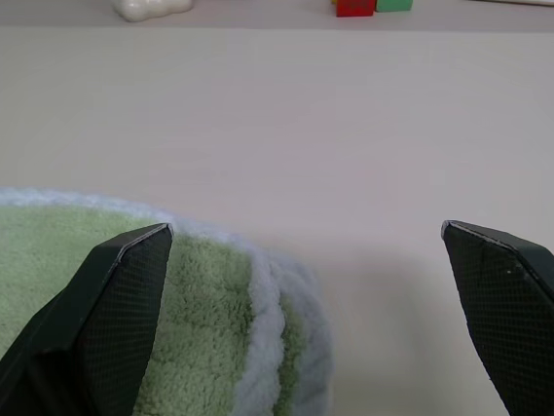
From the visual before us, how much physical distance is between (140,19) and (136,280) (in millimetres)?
461

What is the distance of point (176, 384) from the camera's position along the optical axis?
0.084 meters

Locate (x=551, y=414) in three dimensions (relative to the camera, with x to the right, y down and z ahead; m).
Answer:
(0.044, 0.033, 0.061)

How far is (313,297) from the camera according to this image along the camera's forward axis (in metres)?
0.102

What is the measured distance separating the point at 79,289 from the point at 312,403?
0.056m

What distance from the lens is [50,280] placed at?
0.104 meters

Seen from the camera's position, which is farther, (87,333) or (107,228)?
(107,228)

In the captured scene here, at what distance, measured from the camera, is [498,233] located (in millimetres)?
85

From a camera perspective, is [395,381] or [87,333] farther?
[395,381]

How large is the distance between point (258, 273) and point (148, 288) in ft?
0.100

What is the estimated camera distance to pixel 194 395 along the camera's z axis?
0.083 metres

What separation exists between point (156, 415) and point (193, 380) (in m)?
0.010

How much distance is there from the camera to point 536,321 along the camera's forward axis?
0.214 ft

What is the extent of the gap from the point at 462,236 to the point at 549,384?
0.037 meters

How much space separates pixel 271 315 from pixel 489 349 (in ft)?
0.153

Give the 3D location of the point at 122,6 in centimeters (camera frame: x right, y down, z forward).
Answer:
(-17.8, -23.2, 43.9)

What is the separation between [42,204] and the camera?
0.123 m

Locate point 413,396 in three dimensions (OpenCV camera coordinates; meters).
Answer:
(0.032, 0.044, 0.090)

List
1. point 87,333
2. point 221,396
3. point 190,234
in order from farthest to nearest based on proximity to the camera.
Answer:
1. point 190,234
2. point 221,396
3. point 87,333

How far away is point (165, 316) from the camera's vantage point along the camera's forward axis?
97 millimetres

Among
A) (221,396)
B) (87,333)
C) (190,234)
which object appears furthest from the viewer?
(190,234)

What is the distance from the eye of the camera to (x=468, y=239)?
8.9 centimetres
